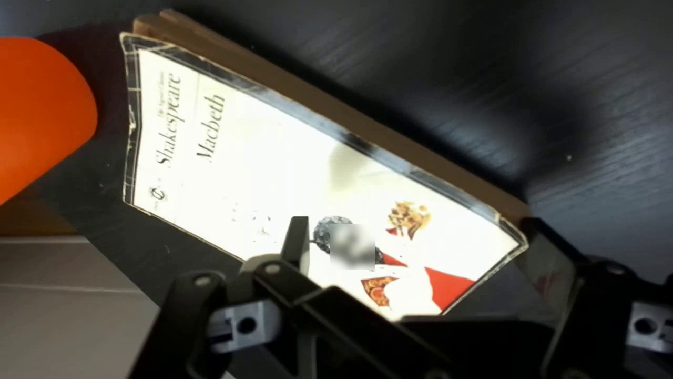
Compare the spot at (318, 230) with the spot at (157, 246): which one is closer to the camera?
spot at (318, 230)
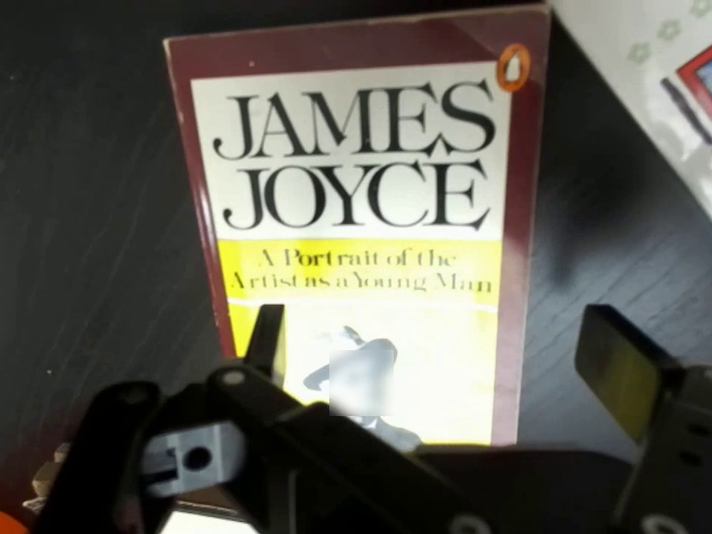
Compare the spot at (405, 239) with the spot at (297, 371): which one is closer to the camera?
spot at (405, 239)
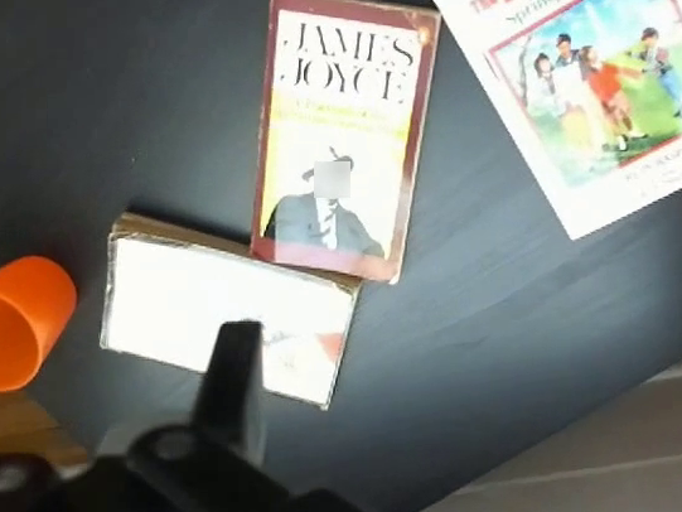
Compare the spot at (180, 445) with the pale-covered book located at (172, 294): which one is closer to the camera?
spot at (180, 445)
